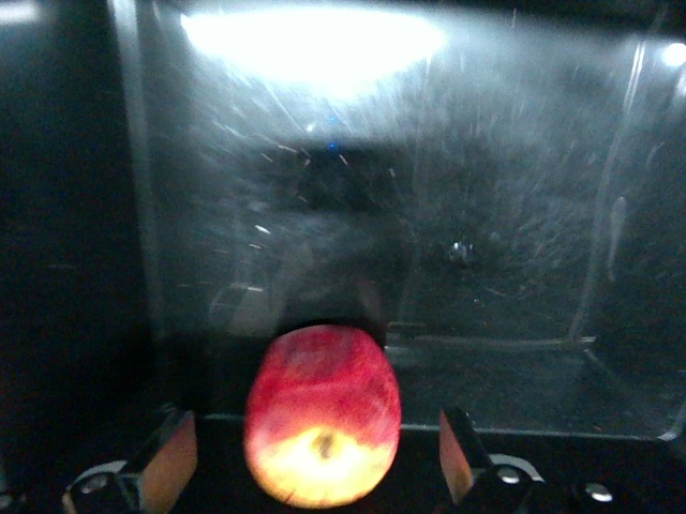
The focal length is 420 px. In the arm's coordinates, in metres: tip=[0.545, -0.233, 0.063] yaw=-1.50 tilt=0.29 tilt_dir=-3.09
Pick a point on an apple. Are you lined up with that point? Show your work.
Apple: pixel (323, 431)
Spot straight below the gripper: (320, 411)
Gap right in the image: about 0.001 m
Gap up in the image: about -0.007 m
Image right, in the arm's axes = (cos(yaw), sin(yaw)) = (cos(-1.50), sin(-1.50)) = (0.071, -0.997)
Image up, in the arm's axes = (-sin(yaw), cos(yaw)) = (0.997, 0.071)
Move = gap right * image right + gap up * image up = 0.001 * (0.071, -0.997) + (-0.007) * (0.997, 0.071) = (-0.007, -0.001) m
New position = tip + move = (0.545, -0.233) + (-0.007, -0.001) = (0.538, -0.234) m
Length of the move = sqrt((-0.007)^2 + (-0.001)^2) = 0.007 m
Lined up (within 0.02 m)? 0.007 < 0.02, so yes
